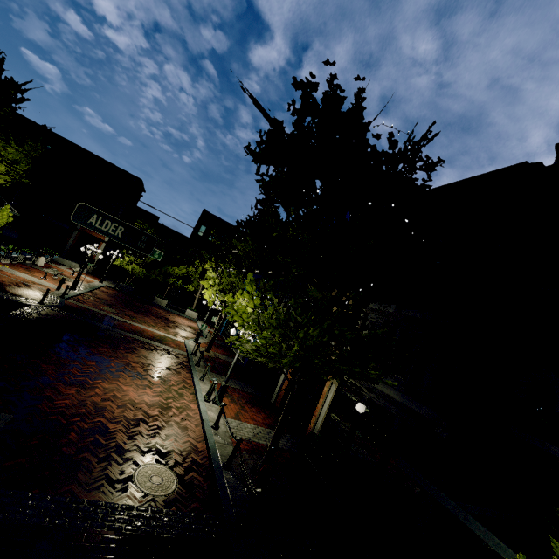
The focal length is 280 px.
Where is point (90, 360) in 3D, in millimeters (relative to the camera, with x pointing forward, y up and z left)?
(10781, -3116, 7294)

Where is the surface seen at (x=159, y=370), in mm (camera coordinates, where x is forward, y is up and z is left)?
(12766, -4169, 5485)

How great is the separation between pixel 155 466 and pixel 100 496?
148 cm

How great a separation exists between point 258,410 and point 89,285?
66.6 feet

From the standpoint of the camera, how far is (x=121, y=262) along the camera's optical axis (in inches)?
1177

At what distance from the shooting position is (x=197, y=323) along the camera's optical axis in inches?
1170

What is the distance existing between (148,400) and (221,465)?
3685mm

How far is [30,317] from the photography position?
12.3 metres

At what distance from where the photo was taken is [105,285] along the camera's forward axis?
28.0 metres

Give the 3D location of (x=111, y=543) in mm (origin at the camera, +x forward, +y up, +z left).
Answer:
(4598, -4346, 2766)

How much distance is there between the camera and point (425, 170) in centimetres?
812

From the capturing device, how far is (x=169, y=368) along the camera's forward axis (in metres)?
13.6

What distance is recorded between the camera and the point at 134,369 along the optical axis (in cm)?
1166

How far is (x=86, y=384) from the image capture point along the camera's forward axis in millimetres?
8984

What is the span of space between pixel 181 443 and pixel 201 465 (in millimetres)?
967

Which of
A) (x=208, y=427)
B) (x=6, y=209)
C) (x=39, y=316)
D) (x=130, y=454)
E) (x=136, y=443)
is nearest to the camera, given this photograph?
(x=130, y=454)

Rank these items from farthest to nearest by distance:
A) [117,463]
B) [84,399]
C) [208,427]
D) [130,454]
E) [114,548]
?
1. [208,427]
2. [84,399]
3. [130,454]
4. [117,463]
5. [114,548]

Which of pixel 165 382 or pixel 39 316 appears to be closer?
pixel 165 382

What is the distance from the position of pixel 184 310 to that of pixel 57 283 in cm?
1299

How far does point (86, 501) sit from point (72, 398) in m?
3.74

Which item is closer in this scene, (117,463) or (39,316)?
(117,463)

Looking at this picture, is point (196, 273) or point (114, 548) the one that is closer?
point (114, 548)

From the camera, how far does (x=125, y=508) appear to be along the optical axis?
17.5ft
